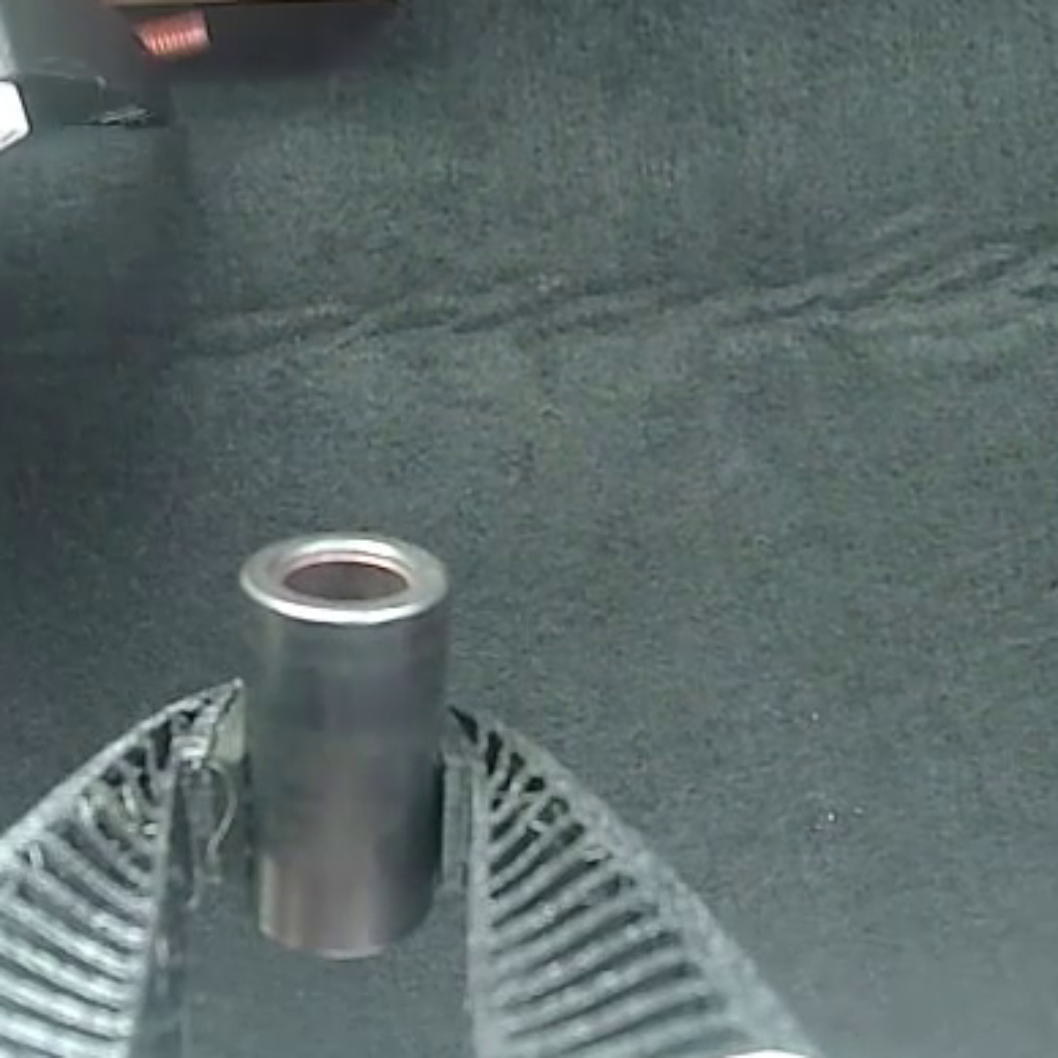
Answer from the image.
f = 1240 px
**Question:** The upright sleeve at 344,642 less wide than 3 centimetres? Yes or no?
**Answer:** yes

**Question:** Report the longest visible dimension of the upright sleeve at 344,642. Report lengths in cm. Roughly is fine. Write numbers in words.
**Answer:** four centimetres

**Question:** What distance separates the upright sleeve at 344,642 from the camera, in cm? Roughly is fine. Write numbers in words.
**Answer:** eleven centimetres

